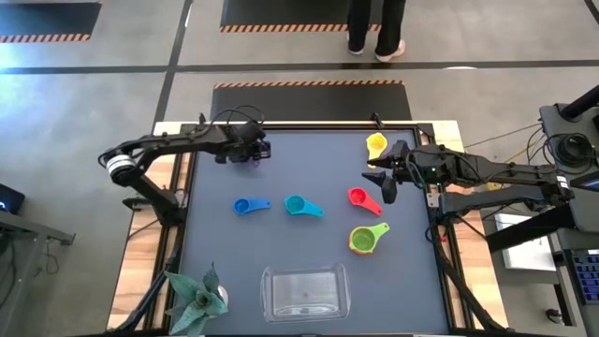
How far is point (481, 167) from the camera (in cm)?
68.7
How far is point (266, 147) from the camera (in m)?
0.977
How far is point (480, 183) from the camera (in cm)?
70.0
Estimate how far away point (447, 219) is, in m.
0.912
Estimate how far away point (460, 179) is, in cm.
67.7
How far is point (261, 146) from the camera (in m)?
0.980
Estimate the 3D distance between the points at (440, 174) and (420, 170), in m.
0.055
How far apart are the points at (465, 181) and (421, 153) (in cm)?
12.1
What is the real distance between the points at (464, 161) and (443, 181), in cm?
6.6
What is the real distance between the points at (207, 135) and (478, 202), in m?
0.789
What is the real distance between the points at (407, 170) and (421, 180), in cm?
4.2
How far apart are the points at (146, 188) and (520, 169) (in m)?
0.930
